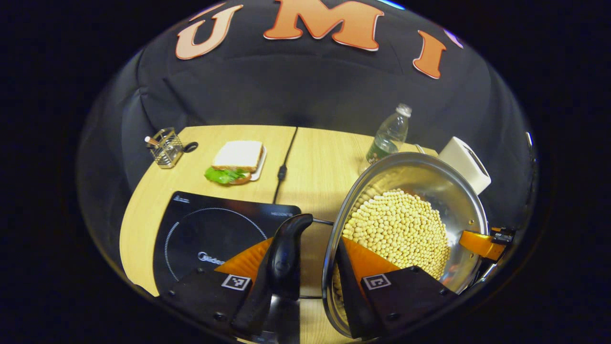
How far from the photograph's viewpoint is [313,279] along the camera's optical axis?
0.17m

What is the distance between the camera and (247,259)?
92 millimetres

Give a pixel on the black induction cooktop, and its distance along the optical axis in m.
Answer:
(215,229), 0.174 m

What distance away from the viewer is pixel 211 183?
0.917 ft

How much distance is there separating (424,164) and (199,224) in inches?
13.02

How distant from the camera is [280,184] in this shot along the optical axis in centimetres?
29.8

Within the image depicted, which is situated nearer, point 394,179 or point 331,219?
point 394,179

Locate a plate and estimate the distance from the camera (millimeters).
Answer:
(257, 172), 303 millimeters

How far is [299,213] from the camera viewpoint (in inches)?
8.20

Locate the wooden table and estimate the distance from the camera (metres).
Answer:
(320,162), 0.355 metres

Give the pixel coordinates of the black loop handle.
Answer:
[287, 248]

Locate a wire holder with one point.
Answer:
(165, 147)

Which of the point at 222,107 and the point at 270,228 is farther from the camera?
the point at 222,107

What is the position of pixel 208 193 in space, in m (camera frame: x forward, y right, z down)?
(0.262, -0.191, 0.043)

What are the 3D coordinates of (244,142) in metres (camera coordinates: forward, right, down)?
(0.344, -0.145, -0.089)

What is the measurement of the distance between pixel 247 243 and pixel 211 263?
0.200ft

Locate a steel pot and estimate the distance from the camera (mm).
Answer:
(420,167), 167 mm

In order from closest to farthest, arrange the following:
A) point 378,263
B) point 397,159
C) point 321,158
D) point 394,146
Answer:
point 378,263, point 397,159, point 394,146, point 321,158

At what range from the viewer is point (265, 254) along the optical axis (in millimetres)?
103

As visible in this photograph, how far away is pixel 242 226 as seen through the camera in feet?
0.61

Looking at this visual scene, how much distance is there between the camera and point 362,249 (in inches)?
4.25

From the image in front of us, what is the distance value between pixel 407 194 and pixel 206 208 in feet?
1.01

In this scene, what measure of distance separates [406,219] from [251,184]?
278mm
